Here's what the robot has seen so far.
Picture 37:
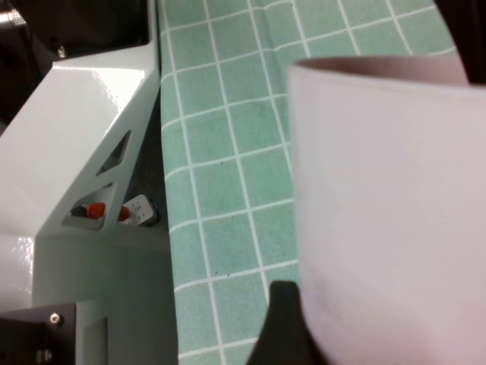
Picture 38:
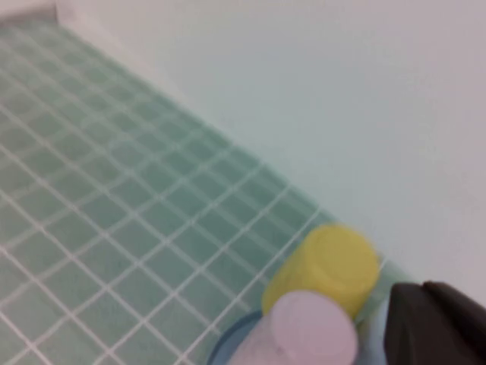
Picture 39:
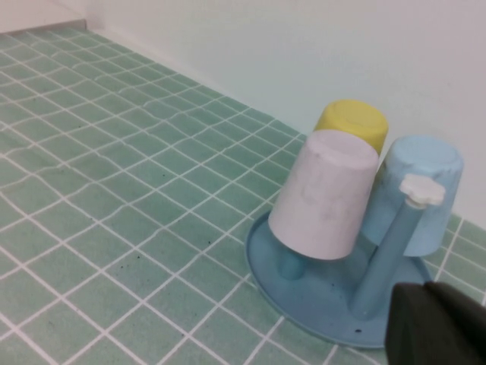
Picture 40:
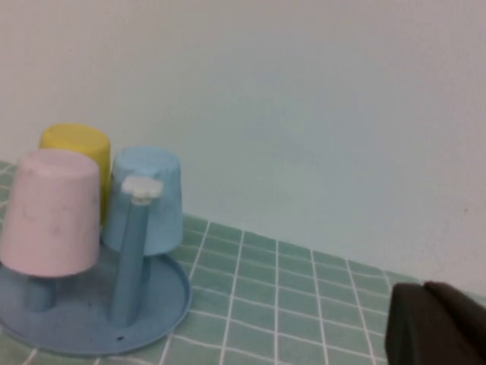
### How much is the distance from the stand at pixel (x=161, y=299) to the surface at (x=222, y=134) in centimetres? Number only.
21.9

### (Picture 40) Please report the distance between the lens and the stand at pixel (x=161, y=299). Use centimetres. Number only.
42.3

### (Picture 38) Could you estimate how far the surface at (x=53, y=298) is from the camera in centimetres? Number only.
40.9

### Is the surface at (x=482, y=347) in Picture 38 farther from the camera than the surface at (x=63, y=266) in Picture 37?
No

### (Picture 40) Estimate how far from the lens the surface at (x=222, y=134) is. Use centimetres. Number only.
55.6

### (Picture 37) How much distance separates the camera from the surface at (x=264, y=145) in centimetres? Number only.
37.7

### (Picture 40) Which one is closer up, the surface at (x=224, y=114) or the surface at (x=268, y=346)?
surface at (x=268, y=346)

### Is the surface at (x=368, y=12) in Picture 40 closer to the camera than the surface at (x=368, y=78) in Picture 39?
Yes

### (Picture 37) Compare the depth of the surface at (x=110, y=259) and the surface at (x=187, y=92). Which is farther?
surface at (x=110, y=259)

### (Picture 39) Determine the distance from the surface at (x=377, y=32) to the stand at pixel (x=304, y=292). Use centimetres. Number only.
33.5

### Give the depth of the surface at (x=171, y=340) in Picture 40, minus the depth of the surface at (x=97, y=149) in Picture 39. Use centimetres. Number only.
-15.3

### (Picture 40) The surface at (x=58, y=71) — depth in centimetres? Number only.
57.0

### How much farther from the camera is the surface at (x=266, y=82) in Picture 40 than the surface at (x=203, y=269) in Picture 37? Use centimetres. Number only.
17.8

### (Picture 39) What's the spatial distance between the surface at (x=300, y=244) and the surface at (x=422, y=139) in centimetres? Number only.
13.4

